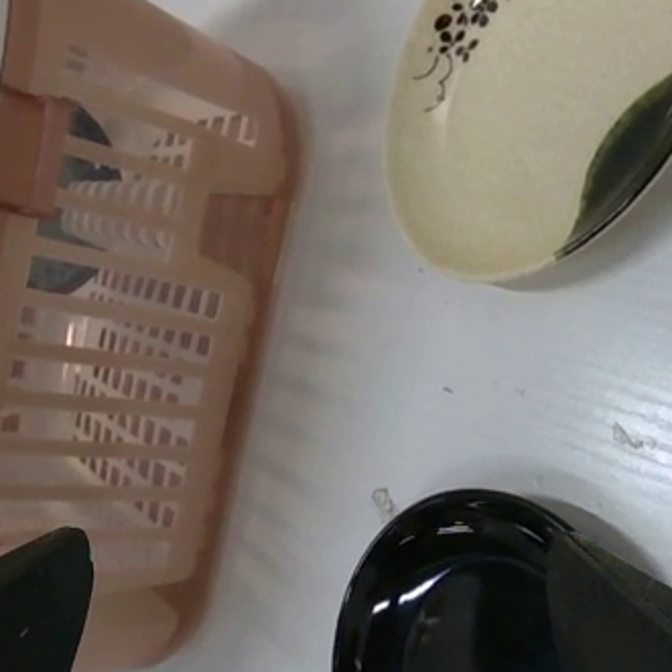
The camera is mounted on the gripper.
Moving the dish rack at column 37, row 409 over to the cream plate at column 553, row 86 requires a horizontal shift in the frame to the right.
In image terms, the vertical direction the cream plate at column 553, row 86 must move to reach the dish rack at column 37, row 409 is down.
